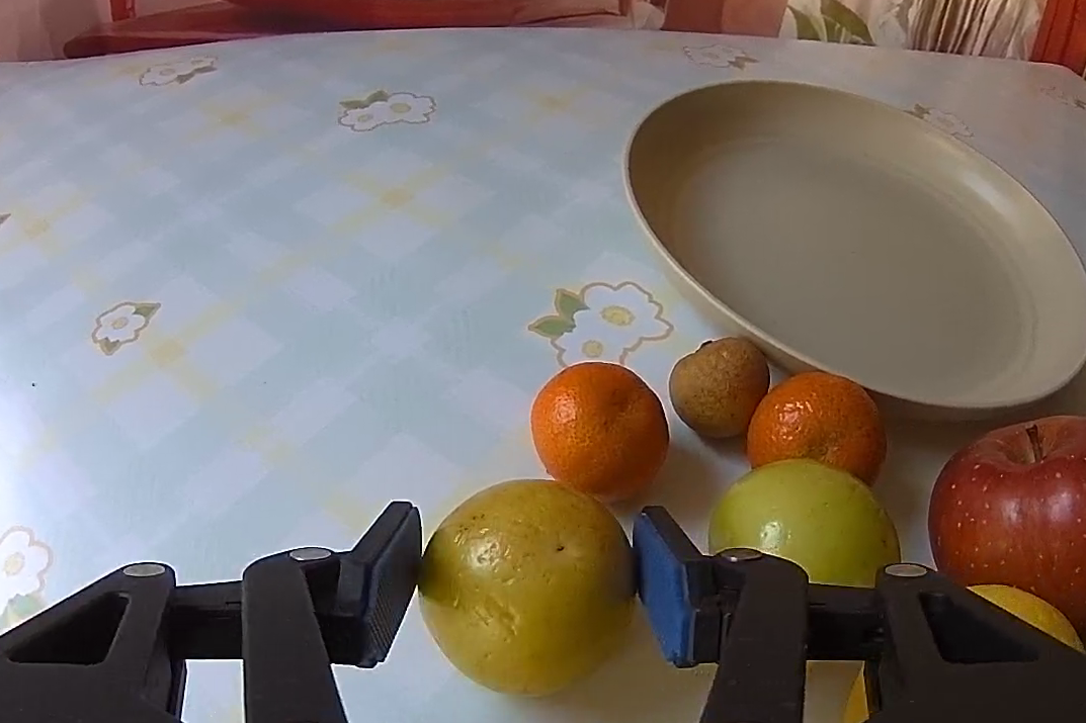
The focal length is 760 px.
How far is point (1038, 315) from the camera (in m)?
0.246
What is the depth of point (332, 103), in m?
0.341
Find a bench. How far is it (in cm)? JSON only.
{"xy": [183, 263], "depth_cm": 25.6}
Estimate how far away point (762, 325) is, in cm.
24.3
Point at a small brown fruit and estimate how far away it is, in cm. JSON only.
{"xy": [718, 386], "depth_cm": 20.0}
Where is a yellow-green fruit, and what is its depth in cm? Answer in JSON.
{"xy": [526, 586], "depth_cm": 12.8}
